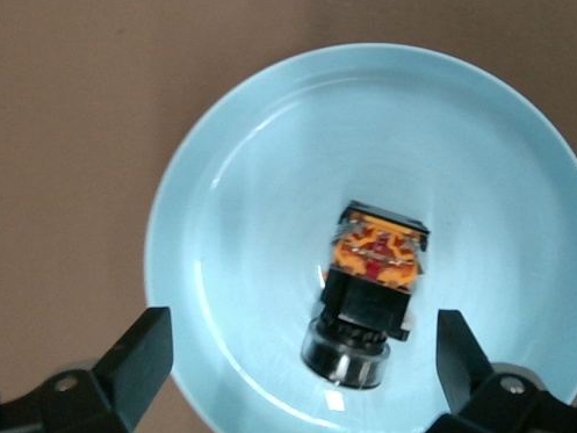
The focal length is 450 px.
How far is it from the fingertips to the switch seen at 369,280 in cm?
=> 3.1 centimetres.
How much left-right adjustment before the fingers are lined up with the plate seen at 294,160 in cm?
=> 0.7 centimetres left.
As the gripper's camera sees it, which way, up or down, to aim at the plate seen at 294,160?
=> Up.
How far must you still advance to be level with the plate seen at 294,160 in cm?
=> 3.6 centimetres.
